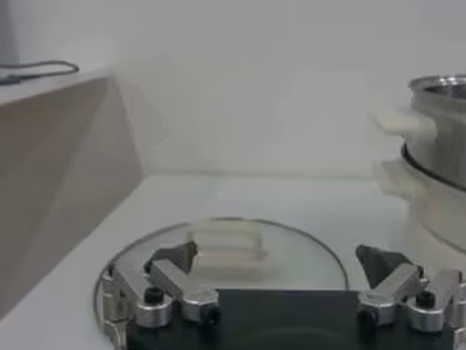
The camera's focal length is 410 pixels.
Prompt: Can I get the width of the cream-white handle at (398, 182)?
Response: approximately 0.034 meters

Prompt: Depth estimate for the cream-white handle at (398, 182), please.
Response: approximately 0.399 meters

